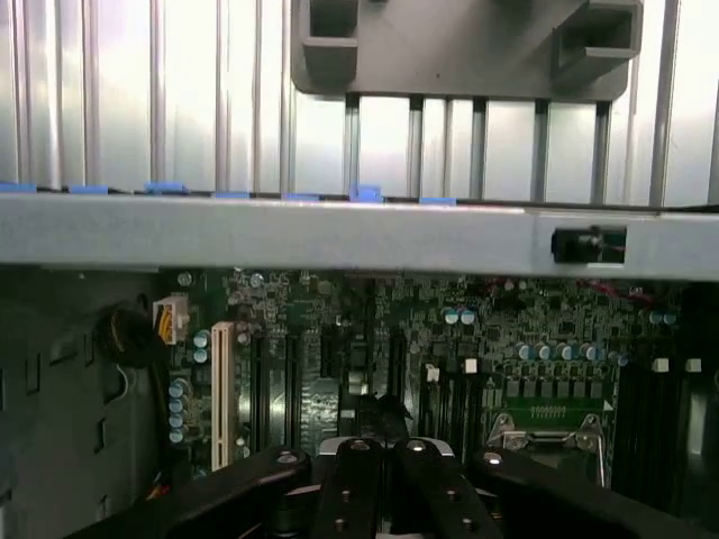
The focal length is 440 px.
[request] Distance of pixel 33,226 from the lens?
[reply] Approximately 10.6 cm
[request] Which one is more distant from the lens: pixel 58,222 or pixel 285,334?
[reply] Pixel 285,334
[request] What's the range from the camera to pixel 701,249?
[reply] Approximately 11.4 cm
[request] How far from the camera would you say pixel 497,339 is?
[reply] Approximately 26.8 cm
[request] When you look at this picture and think about how far things are from the camera, which would you say is nearer, pixel 500,243 or pixel 456,131?
[reply] Pixel 500,243
[request] I'd like to know the distance between pixel 500,243 and pixel 456,131.
[reply] Approximately 18.8 cm
[request] If you stretched a string from pixel 497,339 straight to pixel 285,334, how long would it be?
[reply] Approximately 12.7 cm
